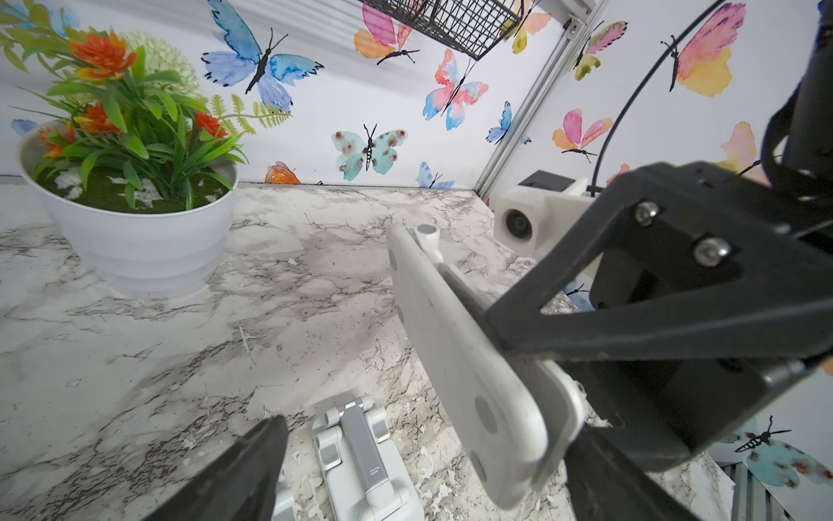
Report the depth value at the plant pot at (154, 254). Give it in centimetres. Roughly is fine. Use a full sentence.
The plant pot has a depth from the camera of 23 centimetres.
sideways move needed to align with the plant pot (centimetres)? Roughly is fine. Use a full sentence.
With respect to the gripper tips, the lateral displacement of the plant pot is 21 centimetres left.
